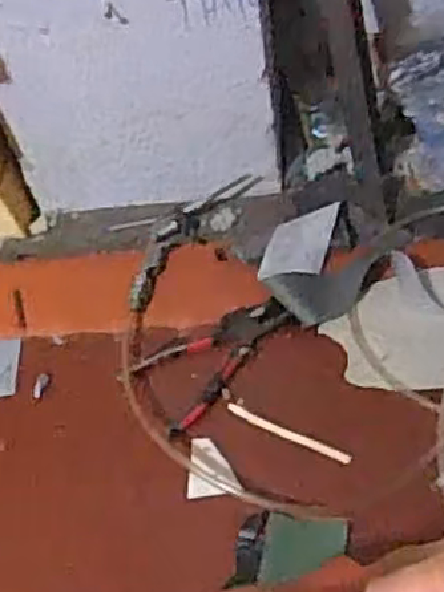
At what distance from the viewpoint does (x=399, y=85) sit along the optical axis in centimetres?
103.1

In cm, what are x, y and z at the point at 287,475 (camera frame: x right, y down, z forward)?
(6.6, 17.8, 86.9)

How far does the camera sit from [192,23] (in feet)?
3.01

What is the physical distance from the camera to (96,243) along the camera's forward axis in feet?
3.61

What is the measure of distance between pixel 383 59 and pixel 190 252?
0.37 meters

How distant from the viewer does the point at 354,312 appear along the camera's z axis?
3.170ft

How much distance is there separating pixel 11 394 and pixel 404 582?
684 millimetres

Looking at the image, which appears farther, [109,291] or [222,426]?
[109,291]

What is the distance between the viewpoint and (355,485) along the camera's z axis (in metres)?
0.85

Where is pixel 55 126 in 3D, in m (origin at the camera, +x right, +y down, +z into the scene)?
(-0.188, -0.194, 1.015)

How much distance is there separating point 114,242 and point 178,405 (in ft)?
0.86

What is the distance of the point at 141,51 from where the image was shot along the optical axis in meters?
0.94

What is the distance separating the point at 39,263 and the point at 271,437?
0.37 meters

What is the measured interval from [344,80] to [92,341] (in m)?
0.47

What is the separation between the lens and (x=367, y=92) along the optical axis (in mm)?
1141

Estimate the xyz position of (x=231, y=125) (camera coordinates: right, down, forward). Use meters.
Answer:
(0.013, -0.202, 1.029)

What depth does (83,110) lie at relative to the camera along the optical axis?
1.00m

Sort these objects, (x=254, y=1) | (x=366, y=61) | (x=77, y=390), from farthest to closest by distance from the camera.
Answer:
(x=366, y=61) → (x=77, y=390) → (x=254, y=1)

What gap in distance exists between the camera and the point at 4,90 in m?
0.98

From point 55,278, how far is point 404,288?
415 mm

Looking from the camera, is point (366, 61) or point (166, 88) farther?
point (366, 61)

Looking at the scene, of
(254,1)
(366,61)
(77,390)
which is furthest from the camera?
(366,61)
